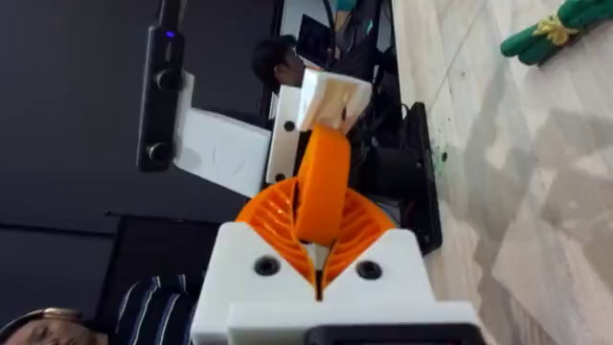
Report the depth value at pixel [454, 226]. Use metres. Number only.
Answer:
0.37
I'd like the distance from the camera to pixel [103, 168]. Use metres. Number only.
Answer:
2.57
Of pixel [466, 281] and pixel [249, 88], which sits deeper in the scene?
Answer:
pixel [249, 88]
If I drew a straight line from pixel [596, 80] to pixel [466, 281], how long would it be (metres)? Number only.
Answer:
0.20
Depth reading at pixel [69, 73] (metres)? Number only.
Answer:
2.53
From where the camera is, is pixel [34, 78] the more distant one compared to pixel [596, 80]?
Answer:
yes
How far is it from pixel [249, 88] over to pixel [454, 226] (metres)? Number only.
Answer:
2.50
